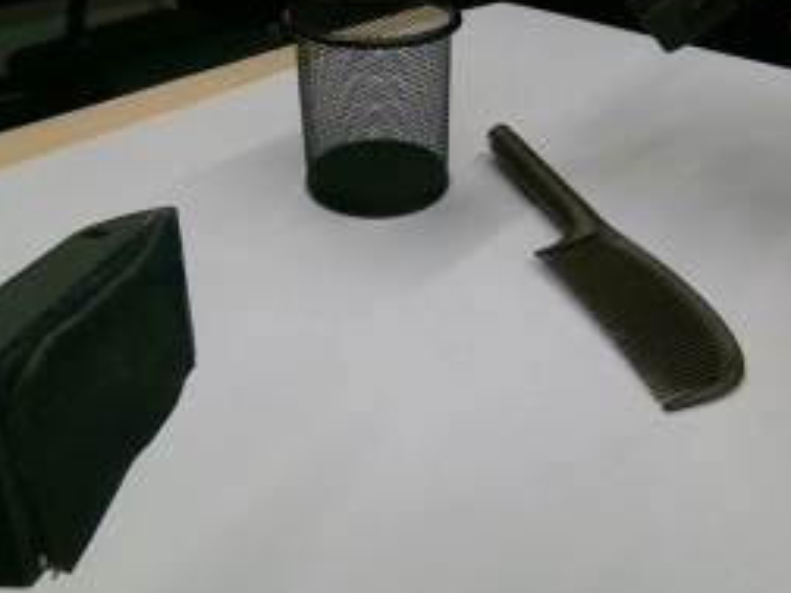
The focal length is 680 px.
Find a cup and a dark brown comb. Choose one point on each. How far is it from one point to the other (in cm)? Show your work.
Cup: at (343, 42), depth ≈ 31.2 cm
Dark brown comb: at (667, 327), depth ≈ 29.5 cm
Difference in the image plane ≈ 19.2 cm
Depth difference = 31.2 - 29.5 = 1.7 cm
Distance = √(difference in the image plane² + depth difference²) = √(19.2² + 1.7²) = 19.3 cm
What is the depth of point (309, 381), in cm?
27.0
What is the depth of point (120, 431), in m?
0.077
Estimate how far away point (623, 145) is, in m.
0.454
